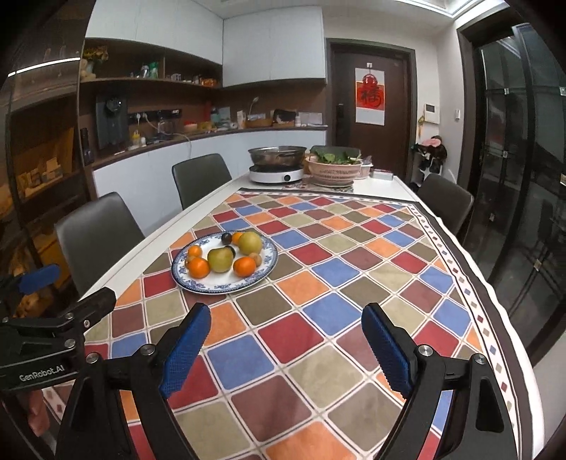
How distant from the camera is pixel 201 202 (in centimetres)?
76.3

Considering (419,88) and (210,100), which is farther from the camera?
(210,100)

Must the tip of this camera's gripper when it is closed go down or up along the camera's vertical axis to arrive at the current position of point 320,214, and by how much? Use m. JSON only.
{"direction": "up", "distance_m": 0.123}

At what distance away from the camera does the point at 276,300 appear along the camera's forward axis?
1.115ft

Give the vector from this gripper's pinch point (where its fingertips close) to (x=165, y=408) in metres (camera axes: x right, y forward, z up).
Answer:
(-0.038, -0.085, -0.013)

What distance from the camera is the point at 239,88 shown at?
71.33 inches

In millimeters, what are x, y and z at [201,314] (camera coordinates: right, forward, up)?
(-44, 103, -36)

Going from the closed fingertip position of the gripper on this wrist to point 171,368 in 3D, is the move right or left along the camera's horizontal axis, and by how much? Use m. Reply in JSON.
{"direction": "left", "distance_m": 0.045}

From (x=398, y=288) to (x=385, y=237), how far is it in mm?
187

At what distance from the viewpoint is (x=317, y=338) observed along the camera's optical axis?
27.4 cm

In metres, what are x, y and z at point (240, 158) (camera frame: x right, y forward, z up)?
(-0.461, 2.060, 0.862)

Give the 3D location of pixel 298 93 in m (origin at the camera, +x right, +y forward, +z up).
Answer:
(0.121, 1.868, 1.553)

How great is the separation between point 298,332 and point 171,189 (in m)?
1.284

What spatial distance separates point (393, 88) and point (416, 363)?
105.81 inches

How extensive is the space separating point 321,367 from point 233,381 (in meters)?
0.107

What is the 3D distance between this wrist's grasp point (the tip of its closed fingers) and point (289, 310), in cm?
20.3

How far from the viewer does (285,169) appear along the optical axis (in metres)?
0.896

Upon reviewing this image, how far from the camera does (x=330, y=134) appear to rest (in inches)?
78.20

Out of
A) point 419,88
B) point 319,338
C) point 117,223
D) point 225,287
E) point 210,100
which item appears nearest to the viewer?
point 319,338

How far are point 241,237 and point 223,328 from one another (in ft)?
0.637

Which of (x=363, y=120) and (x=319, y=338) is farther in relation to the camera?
(x=363, y=120)

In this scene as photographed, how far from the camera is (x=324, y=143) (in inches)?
73.23

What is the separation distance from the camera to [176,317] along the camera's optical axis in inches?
11.88

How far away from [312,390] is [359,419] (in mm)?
66

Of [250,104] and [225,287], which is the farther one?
[250,104]

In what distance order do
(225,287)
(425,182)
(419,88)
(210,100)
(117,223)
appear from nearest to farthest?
(225,287)
(117,223)
(425,182)
(419,88)
(210,100)

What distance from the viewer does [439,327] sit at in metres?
0.261
